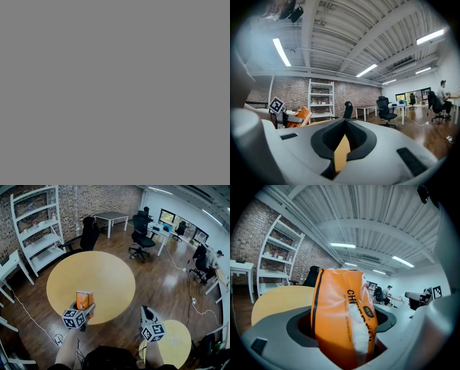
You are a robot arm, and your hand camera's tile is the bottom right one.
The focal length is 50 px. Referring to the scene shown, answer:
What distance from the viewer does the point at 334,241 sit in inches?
115.41

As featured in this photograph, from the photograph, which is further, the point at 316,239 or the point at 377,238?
the point at 316,239

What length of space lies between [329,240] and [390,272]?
5.82 metres

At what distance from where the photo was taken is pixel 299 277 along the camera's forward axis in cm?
201.3

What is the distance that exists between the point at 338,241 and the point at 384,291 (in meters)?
3.76

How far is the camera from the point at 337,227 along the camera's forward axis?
1.80m

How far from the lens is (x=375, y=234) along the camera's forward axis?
61.76 inches

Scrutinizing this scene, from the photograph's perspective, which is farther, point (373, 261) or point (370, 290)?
point (370, 290)

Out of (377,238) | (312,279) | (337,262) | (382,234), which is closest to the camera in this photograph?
(312,279)

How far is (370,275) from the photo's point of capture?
5063mm

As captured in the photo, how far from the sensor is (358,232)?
1.78 metres

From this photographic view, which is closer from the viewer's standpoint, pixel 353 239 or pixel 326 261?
pixel 353 239

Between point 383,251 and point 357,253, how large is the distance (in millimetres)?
1686

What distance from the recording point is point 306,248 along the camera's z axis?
6.404 ft

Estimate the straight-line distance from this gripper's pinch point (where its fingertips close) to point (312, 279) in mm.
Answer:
1246

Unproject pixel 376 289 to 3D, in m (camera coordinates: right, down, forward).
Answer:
(1.611, 0.673, 2.533)

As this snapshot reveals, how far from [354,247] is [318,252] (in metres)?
1.98

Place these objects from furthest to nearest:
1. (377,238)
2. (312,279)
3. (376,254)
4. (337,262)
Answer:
(337,262) > (376,254) > (377,238) > (312,279)

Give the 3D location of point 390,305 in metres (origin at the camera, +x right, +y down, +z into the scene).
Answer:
(3.077, 1.917, 2.808)

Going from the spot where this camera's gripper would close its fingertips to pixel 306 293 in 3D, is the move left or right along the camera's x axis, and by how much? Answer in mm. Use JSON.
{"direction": "left", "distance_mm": 490}

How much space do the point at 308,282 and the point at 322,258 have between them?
2.52 m

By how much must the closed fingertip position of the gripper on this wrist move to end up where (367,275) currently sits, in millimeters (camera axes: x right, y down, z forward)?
(2200, -149, 5037)

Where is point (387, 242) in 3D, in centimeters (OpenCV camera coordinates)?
(178.2, -139.4, 167.6)

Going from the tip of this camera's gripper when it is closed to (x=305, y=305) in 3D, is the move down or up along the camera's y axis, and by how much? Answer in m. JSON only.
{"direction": "down", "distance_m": 0.203}

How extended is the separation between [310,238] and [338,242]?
62.82 inches

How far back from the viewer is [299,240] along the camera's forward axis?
58.95 inches

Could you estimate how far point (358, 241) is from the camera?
2.40 metres
